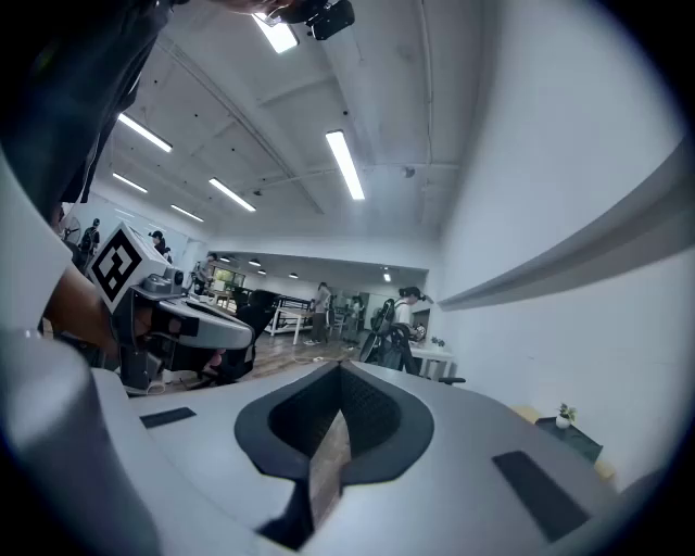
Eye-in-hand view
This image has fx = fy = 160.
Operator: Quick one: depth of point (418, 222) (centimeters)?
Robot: about 330.2 cm
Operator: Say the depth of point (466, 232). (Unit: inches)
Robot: about 62.8 in
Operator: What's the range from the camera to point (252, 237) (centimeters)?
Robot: about 464.9 cm
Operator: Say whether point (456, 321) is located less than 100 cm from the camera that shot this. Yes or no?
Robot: no
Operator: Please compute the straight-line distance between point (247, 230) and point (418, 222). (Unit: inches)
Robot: about 198.8 in
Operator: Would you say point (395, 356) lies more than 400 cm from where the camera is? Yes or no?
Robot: no
